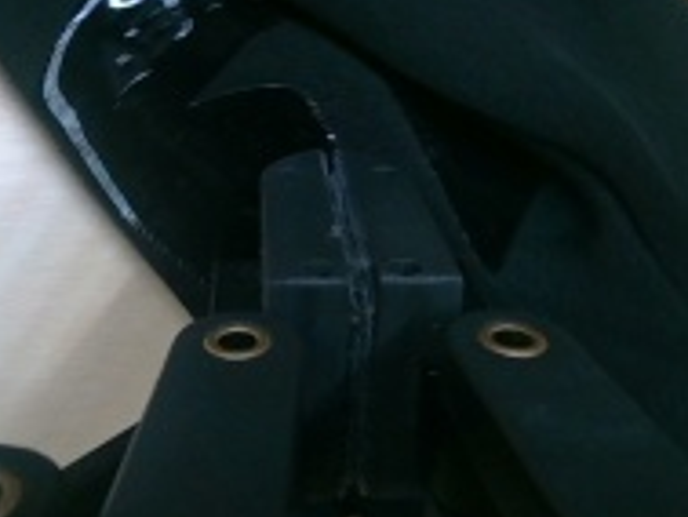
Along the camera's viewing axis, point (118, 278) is 4 inches out.
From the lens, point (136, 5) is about 4 inches away.
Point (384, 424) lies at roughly 3 inches from the camera.
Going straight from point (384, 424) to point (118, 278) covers 2 inches.
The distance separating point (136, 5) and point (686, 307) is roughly 3 inches.
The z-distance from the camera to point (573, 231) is 5 inches.
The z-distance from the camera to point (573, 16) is 5 inches.
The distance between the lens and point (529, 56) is 5 inches.
